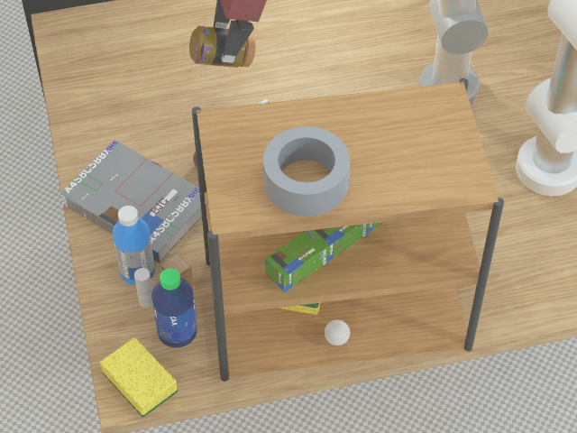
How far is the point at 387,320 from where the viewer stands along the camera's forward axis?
2.062 meters

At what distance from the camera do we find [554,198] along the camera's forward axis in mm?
2223

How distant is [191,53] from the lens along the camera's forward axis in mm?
2165

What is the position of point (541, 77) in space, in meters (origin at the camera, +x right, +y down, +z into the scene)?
(0.461, -0.254, 2.388)

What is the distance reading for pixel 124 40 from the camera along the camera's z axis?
244.5 centimetres

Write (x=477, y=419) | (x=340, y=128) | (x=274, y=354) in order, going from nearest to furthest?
1. (x=340, y=128)
2. (x=274, y=354)
3. (x=477, y=419)

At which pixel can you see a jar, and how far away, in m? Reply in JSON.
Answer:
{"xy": [214, 48], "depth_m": 2.135}

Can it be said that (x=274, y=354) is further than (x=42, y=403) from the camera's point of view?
No

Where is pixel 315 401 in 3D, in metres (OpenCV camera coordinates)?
(0.057, 0.400, 2.823)

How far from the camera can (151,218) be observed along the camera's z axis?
2.163 m

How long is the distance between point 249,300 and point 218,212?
18.7cm

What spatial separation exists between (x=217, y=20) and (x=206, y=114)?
38.1 centimetres

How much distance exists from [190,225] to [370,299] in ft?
1.092

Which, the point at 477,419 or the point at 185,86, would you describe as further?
the point at 477,419

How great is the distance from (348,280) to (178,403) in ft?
1.100

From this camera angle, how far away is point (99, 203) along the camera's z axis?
2.182 metres

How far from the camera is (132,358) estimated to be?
6.569 ft

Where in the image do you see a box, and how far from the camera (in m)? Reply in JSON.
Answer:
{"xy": [311, 253], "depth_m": 1.870}

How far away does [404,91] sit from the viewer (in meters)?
1.861
